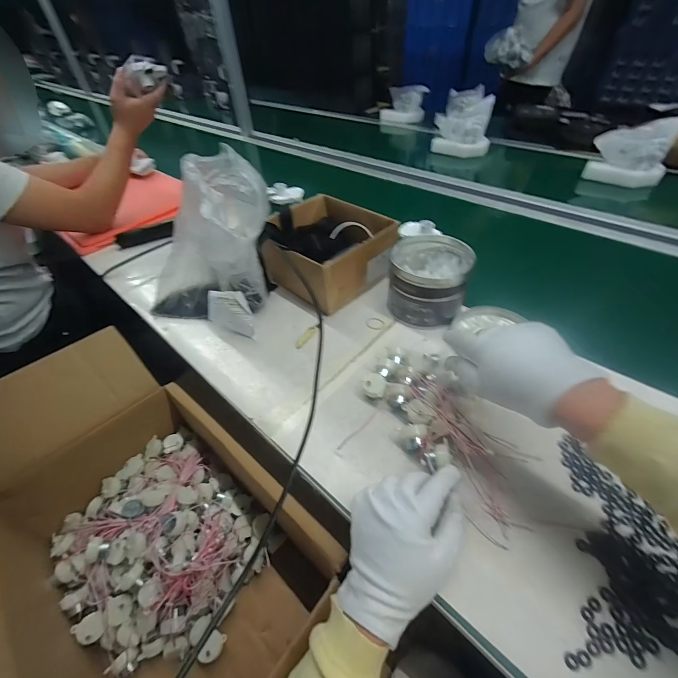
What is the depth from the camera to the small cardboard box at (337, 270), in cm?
62.4
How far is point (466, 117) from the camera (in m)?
1.128
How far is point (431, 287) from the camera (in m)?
0.501
